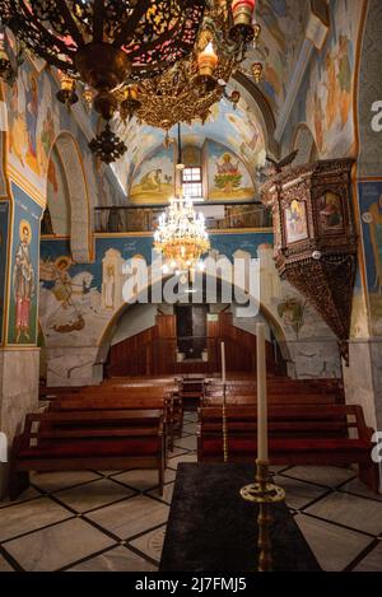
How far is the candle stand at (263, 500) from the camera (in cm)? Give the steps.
Edges: (256, 460), (266, 571)
Real size ≈ 35.4 cm
Apparent size = √((266 − 256)² + (571 − 460)²) = 111 px
Focal length ≈ 350 px
Distance from the camera = focal length × real size ÷ apparent size = 350 × 35.4 ÷ 111 = 111.6 cm
